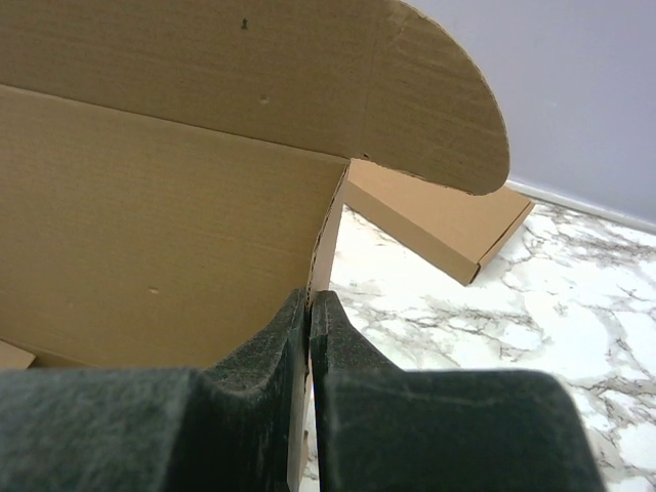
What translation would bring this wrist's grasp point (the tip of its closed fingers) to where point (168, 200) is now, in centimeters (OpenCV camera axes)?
(-6.0, -3.8, 1.8)

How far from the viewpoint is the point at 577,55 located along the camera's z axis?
0.414m

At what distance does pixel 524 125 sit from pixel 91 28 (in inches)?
18.94

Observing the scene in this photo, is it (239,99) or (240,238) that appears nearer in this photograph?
(239,99)

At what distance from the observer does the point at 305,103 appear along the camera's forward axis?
0.414 feet

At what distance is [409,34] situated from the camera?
105 millimetres

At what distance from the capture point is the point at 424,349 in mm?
366

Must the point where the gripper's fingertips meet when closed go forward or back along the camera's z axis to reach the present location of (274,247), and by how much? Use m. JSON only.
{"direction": "forward", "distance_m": 0.019}

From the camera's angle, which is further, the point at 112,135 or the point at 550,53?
the point at 550,53

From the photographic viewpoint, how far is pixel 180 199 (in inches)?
6.51

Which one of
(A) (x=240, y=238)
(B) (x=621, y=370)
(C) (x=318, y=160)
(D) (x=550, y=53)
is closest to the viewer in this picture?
(C) (x=318, y=160)

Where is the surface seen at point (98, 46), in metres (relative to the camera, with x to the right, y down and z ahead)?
(-0.075, -0.065, 0.129)

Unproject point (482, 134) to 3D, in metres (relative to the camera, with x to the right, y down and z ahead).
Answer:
(0.044, -0.033, 0.117)

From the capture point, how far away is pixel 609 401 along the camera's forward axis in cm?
34.6

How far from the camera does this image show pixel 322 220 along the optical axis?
15.3 centimetres

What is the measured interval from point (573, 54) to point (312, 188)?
415 mm

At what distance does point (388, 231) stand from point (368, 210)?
0.108 ft

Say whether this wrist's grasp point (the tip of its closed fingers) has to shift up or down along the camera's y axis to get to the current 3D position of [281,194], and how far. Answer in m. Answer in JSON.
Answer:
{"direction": "up", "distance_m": 0.038}

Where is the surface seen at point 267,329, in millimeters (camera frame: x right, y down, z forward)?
(-16, 21, 103)

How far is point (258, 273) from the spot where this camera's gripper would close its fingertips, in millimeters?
40

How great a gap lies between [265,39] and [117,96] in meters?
0.062

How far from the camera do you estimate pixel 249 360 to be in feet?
0.273

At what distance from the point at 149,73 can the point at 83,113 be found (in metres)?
0.036

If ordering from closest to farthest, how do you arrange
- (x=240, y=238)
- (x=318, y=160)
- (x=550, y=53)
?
1. (x=318, y=160)
2. (x=240, y=238)
3. (x=550, y=53)

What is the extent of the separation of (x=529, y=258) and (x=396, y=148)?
0.377 m

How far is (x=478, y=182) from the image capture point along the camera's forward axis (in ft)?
0.415

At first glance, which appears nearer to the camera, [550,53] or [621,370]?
[621,370]
